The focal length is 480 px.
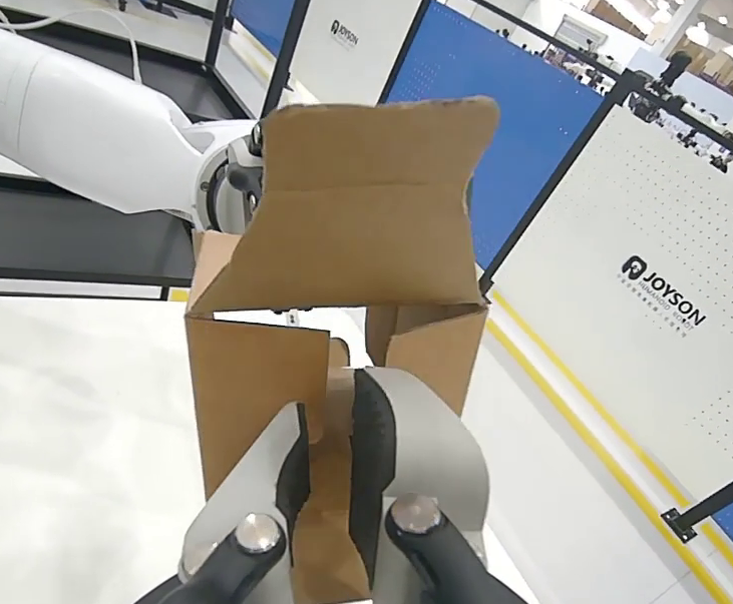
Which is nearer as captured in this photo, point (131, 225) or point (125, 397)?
point (125, 397)

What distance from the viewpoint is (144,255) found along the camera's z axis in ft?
3.389

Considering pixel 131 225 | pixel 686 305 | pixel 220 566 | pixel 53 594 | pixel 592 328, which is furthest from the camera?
pixel 592 328

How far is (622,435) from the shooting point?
193.2cm

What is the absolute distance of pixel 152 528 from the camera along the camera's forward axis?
0.429 meters

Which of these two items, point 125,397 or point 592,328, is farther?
point 592,328

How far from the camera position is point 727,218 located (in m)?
1.687

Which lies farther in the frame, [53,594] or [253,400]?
[53,594]

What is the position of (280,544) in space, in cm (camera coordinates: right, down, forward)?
(-1.5, 4.1, 7.6)

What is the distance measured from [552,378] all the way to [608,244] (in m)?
0.600

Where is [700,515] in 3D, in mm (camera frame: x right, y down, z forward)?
(1210, 770, 1658)

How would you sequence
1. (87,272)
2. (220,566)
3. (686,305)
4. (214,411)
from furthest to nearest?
(686,305)
(87,272)
(214,411)
(220,566)

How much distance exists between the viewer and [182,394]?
1.872 feet

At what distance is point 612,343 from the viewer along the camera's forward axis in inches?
78.09

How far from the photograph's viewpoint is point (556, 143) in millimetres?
2202

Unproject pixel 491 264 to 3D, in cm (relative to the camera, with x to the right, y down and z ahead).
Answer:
(61.7, -16.7, 249.3)

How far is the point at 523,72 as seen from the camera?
2.365 meters

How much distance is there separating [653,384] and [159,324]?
1860 mm

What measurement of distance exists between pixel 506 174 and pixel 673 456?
1.426 metres

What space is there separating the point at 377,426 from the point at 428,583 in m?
0.033

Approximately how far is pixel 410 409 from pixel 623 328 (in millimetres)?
2106

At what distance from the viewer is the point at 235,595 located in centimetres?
6.8

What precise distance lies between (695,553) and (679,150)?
145.7cm
